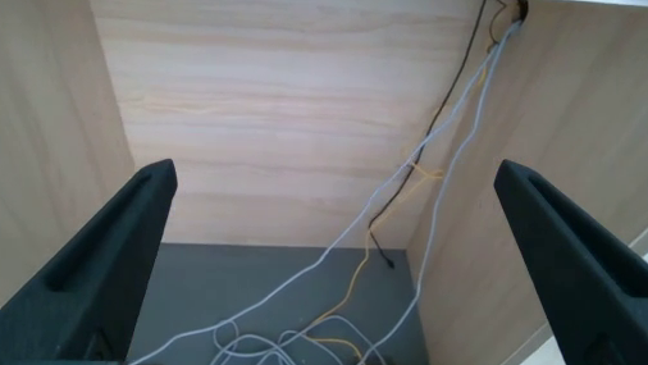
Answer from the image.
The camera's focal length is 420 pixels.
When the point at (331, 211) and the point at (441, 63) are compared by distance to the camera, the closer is the point at (441, 63).
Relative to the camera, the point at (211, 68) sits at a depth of 78 centimetres.
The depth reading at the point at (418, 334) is 105 centimetres.
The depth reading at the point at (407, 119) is 89 centimetres.
